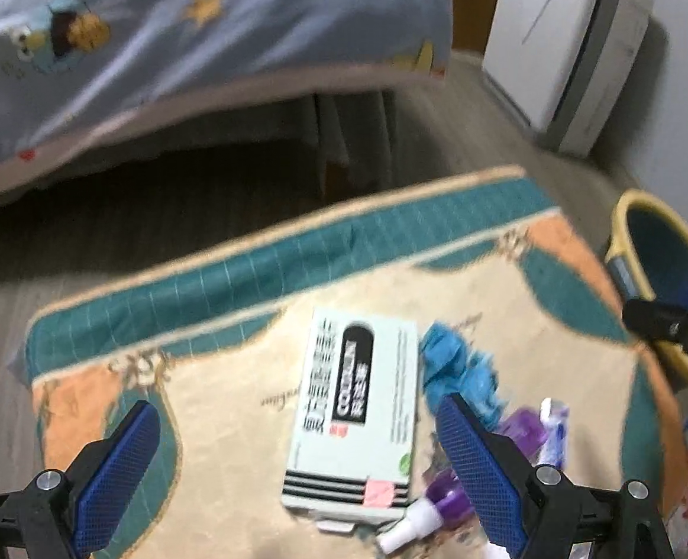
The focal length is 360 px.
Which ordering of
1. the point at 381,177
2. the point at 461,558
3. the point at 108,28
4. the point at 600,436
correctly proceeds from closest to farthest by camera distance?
the point at 461,558
the point at 600,436
the point at 108,28
the point at 381,177

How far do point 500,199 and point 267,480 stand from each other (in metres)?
0.318

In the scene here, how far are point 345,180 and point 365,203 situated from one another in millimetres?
291

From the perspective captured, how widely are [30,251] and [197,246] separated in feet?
1.241

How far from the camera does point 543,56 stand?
68.8 cm

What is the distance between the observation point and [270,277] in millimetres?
260

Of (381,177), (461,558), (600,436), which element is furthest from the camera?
(381,177)

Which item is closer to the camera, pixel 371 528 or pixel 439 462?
pixel 371 528

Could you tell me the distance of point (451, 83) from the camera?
98.2cm

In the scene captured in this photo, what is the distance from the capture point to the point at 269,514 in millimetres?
178

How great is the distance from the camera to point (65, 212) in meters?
0.576

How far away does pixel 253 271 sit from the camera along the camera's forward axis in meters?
0.257

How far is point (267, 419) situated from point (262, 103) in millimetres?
374

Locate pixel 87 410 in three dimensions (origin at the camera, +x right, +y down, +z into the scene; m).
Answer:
(-0.174, 0.089, 0.193)

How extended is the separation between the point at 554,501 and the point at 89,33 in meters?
0.534

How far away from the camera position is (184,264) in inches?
10.05

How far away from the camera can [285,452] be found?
20.1 cm

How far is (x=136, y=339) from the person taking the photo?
0.736 ft

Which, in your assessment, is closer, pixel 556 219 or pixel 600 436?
pixel 600 436

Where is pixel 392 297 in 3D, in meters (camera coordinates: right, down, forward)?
(0.036, 0.013, 0.267)

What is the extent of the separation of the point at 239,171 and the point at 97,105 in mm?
337

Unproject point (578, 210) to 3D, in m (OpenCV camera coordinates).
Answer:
(0.553, -0.168, 0.717)

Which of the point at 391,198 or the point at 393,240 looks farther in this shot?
the point at 391,198
